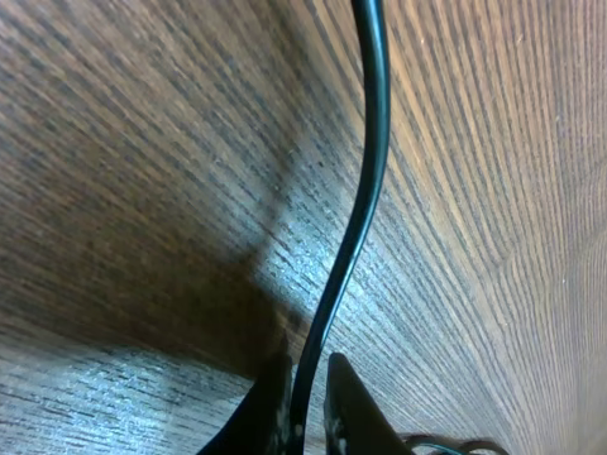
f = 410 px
Guess how far the spot at pixel (569, 282) is from the lens.
Options: 0.17 meters | 0.55 meters | 0.09 meters | 0.30 meters
Answer:
0.17 meters
Find the real distance, not the image one, between the spot at pixel (536, 343) and the spot at pixel (166, 82).
Options: 0.31 meters | 0.19 meters | 0.53 meters
Answer:
0.19 meters
Given the spot at pixel (574, 281) and the spot at pixel (166, 82), return the one closer to the camera.
Options: the spot at pixel (574, 281) | the spot at pixel (166, 82)
Answer:
the spot at pixel (166, 82)
For this image, determine the depth of the spot at pixel (367, 295).
Options: 0.19 meters | 0.10 meters
Answer:
0.10 meters
Depth to the spot at pixel (606, 348), please.
Options: 0.11 meters | 0.25 meters
Answer:
0.25 meters
How far back is the spot at pixel (536, 343) relative to the spot at pixel (431, 167), as seen by the camera?
Options: 0.17 meters | 0.32 meters | 0.09 meters
Answer:
0.09 meters
